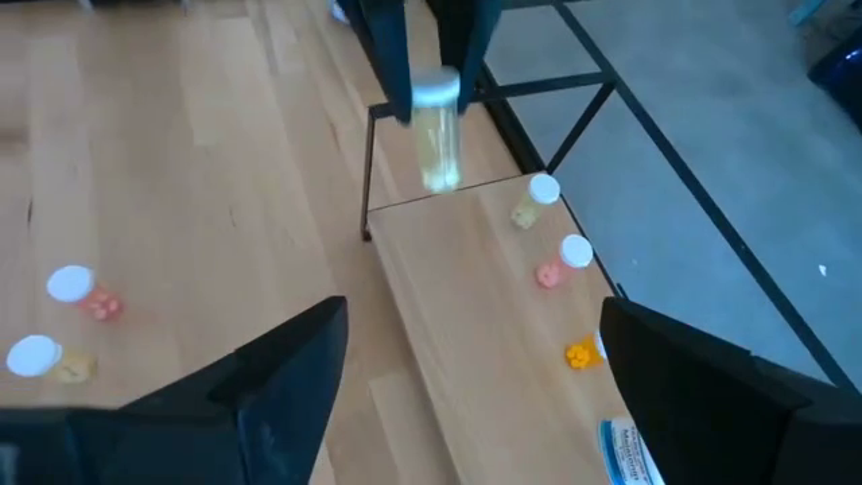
Assuming the pink bottle at pixel column 573, row 257 and the small medicine bottle at pixel column 435, row 85 were identical in real size, which would cover fewer pixels, the pink bottle at pixel column 573, row 257 or the small medicine bottle at pixel column 435, row 85? the pink bottle
If someone said the pink bottle at pixel column 573, row 257 is nearer the camera than the small medicine bottle at pixel column 435, row 85, would they be right or wrong? wrong
Moving from the small medicine bottle at pixel column 435, row 85 to the pink bottle at pixel column 573, row 257, does the horizontal pixel coordinate increase? yes
Printing this photo line by line beginning at the top, would the small medicine bottle at pixel column 435, row 85 start printing earlier than the pink bottle at pixel column 573, row 257? yes
